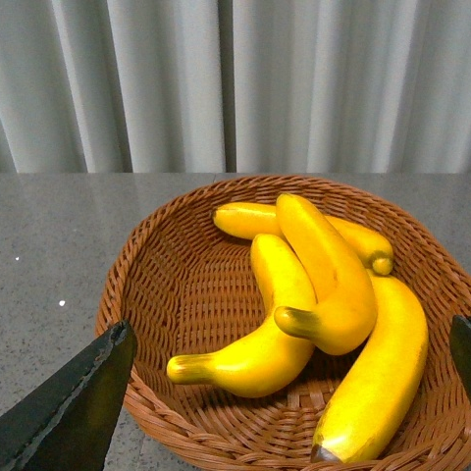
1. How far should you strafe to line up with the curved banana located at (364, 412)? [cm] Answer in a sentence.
The left-right offset of the curved banana located at (364, 412) with respect to the end effector is 5.4 cm to the right.
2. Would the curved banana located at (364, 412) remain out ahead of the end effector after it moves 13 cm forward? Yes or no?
No
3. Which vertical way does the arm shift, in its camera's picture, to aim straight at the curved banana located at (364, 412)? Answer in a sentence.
In the wrist camera frame, the gripper points at the curved banana located at (364, 412) by going down.
